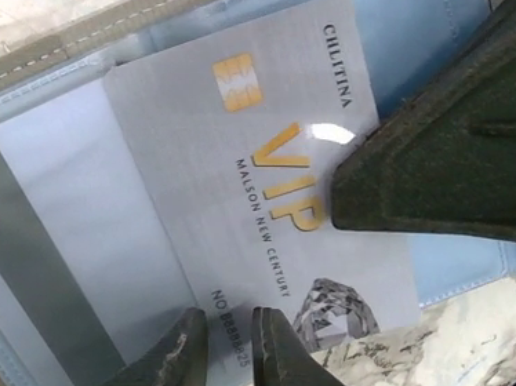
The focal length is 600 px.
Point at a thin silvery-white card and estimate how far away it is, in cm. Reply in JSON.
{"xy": [244, 108], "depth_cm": 13.4}
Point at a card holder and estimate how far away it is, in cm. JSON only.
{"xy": [204, 3], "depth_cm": 13.3}
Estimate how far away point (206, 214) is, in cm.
14.0
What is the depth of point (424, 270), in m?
0.16
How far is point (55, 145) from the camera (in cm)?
12.3
